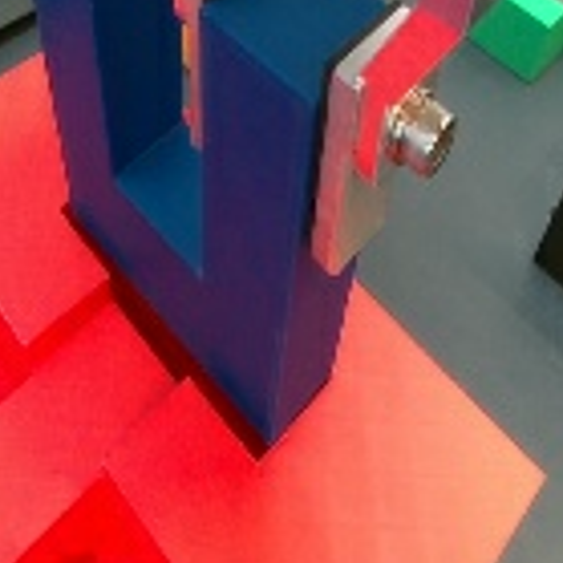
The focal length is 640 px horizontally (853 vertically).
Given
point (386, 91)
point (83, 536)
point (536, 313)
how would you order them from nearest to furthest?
point (386, 91), point (83, 536), point (536, 313)

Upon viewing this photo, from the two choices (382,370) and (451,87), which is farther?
(451,87)

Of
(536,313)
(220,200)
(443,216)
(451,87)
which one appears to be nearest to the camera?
(220,200)

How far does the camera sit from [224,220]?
0.155 metres

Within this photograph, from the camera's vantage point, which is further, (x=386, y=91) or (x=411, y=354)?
(x=411, y=354)

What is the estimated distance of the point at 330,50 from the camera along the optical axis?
0.410 ft

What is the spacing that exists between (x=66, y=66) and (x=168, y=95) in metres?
0.032

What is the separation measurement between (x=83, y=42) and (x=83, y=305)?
70mm

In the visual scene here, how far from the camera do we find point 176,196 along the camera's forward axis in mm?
191

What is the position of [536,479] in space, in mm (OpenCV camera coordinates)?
(77, 45, 196)

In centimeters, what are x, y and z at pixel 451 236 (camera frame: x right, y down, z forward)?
(8.3, -1.6, 31.8)

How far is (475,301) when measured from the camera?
299 mm

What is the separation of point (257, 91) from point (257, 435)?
9.5 centimetres

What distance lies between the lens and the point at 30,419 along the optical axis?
195mm

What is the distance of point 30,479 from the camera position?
0.185 metres

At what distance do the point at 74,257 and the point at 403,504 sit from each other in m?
0.124

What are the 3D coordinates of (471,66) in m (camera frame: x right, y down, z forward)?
(0.114, -0.097, 0.390)

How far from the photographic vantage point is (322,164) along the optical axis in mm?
124

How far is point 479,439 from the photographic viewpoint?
0.657ft

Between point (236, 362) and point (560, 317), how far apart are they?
0.185 m

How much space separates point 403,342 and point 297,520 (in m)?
0.061

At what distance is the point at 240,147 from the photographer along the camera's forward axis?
0.138 meters

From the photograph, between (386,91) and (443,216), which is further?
(443,216)
